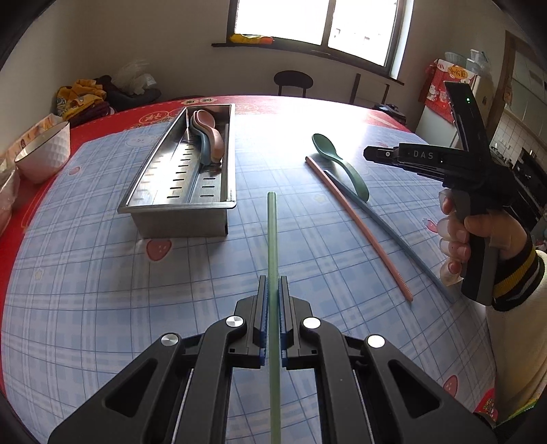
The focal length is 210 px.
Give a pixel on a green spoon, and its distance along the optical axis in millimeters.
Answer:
(337, 161), 269 millimeters

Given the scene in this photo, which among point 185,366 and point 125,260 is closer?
point 185,366

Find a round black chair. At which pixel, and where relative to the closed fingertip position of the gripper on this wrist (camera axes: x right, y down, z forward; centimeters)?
(293, 80), offset (13.1, -92.8, 92.4)

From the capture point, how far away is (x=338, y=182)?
0.253 metres

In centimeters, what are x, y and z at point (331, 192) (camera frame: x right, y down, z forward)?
(7.1, -4.1, 24.1)

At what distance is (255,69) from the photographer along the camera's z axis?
3.317 ft

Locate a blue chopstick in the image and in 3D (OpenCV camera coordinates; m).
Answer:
(375, 216), at (0.115, -0.012, 0.215)

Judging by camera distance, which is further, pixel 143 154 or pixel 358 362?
pixel 143 154

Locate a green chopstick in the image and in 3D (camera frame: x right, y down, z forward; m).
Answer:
(272, 232), at (0.000, 0.004, 0.149)

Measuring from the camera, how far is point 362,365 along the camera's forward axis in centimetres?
6.1

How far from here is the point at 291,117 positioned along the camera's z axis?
1.380 feet

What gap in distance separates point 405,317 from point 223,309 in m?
0.148

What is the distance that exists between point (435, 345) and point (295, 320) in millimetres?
150

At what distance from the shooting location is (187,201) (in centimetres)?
20.2

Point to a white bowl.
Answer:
(44, 154)

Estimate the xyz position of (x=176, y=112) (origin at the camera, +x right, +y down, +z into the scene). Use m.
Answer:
(-0.225, -0.273, 0.408)

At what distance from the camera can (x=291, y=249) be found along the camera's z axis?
17.7cm

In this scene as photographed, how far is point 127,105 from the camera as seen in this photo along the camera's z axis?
0.676 metres

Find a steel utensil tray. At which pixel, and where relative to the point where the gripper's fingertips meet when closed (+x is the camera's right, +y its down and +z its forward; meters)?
(178,205), offset (-0.068, -0.051, 0.011)

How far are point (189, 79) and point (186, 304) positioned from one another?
128.9 cm

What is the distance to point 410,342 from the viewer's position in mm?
125

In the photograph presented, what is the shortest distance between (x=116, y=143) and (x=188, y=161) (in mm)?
193

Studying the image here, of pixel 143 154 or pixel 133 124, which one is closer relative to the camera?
pixel 143 154
